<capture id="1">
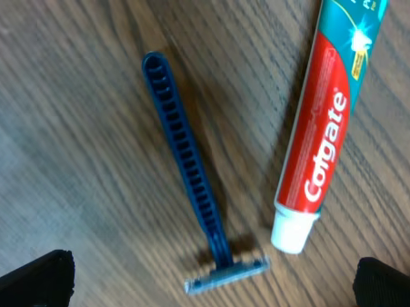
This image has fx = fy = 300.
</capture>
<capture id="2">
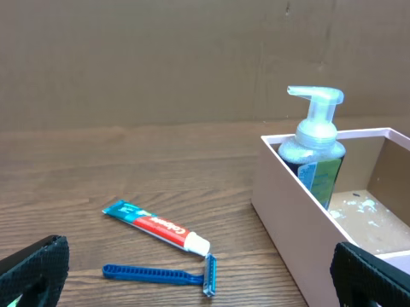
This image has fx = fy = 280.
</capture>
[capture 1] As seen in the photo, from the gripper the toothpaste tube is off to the right.
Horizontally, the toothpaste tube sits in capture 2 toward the left.
